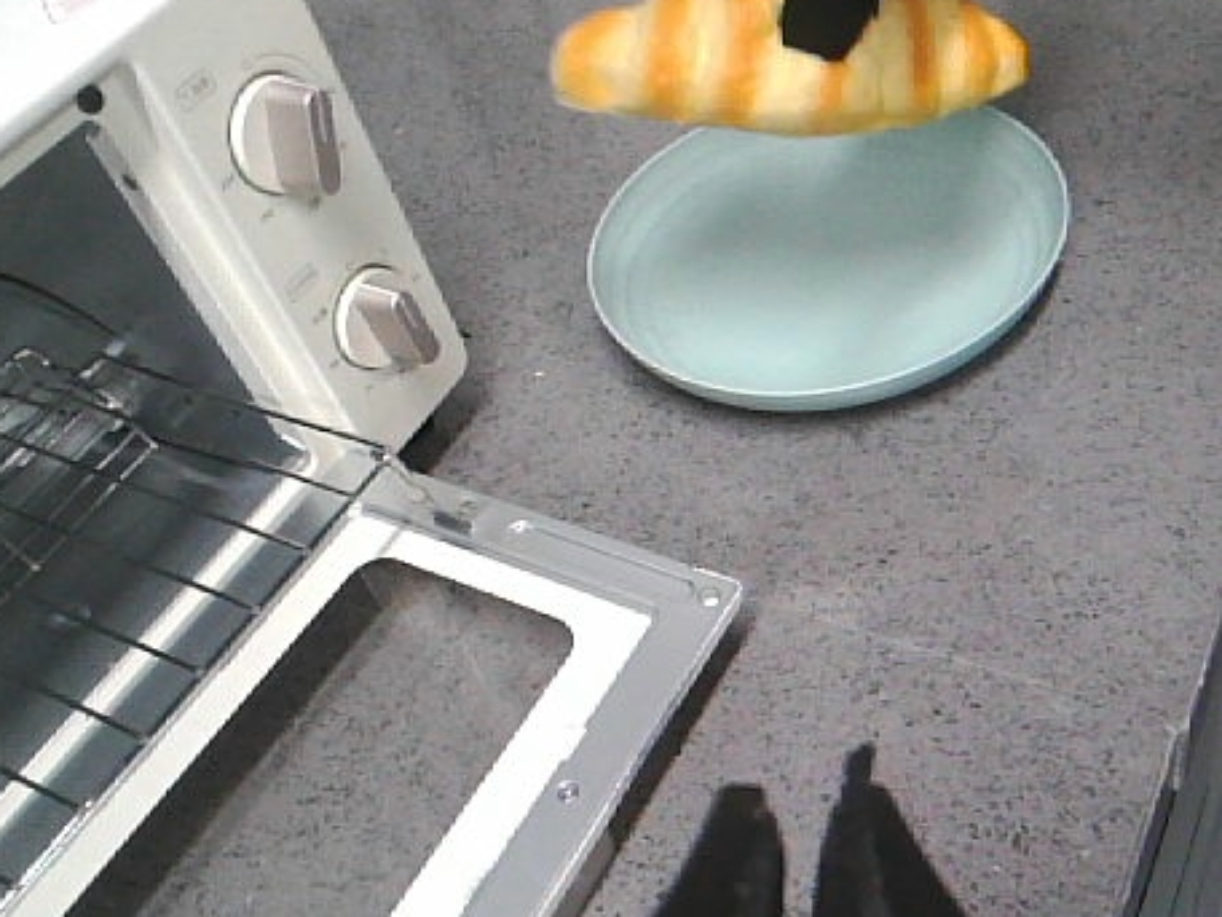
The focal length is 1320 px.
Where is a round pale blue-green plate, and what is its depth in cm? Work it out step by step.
Location: (773, 272)
Opposite edges: (590, 283), (1063, 246)
Size in the image = √((1063 - 590)² + (283 - 246)²) = 474 px
Real size ≈ 19.2 cm
Distance from the camera = focal length · real size / size in the image = 1320 · 19.2 / 474 = 53.5 cm
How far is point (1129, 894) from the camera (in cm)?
37.1
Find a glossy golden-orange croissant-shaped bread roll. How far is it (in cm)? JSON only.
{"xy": [695, 52], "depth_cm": 42.1}
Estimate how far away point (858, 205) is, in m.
0.580
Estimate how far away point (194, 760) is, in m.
0.403
